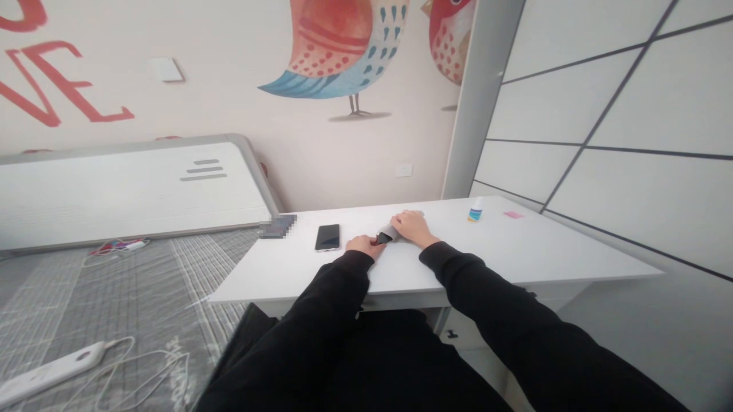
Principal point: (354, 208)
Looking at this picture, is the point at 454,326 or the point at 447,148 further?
the point at 447,148

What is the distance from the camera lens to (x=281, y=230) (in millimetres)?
608

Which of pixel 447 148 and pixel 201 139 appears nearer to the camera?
pixel 201 139

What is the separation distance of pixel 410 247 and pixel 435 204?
0.314 meters

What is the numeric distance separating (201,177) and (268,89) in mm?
578

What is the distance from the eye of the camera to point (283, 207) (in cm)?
106.0

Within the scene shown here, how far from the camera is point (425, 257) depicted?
1.302 ft

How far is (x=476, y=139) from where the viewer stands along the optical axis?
2.690ft

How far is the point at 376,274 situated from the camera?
40.0 cm

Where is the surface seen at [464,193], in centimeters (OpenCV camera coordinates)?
(60.5, -11.1, 100.0)

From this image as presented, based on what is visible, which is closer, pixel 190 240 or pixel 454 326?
pixel 454 326

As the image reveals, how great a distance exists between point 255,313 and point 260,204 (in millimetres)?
595

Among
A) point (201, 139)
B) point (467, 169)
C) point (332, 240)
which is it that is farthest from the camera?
point (467, 169)

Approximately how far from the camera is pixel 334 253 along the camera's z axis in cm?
47.8

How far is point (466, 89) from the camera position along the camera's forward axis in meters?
0.771

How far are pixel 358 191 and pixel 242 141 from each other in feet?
2.103

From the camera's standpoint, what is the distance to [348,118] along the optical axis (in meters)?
0.860

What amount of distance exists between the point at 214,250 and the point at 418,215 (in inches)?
35.72

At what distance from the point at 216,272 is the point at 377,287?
2.172 feet

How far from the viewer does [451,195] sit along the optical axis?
1075mm

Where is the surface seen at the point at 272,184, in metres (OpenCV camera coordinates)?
(-0.468, -0.182, 1.033)

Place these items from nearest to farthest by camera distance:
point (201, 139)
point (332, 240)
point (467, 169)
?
point (332, 240) < point (201, 139) < point (467, 169)

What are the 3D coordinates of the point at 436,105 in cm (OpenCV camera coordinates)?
(38.9, -65.2, 86.6)
